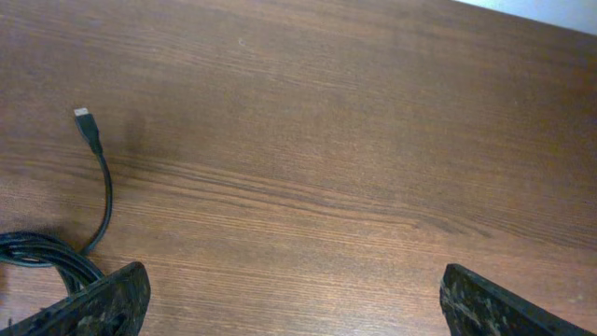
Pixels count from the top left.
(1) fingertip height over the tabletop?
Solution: 21.8 cm
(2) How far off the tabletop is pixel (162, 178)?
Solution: 0.0 cm
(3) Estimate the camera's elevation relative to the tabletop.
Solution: 31.7 cm
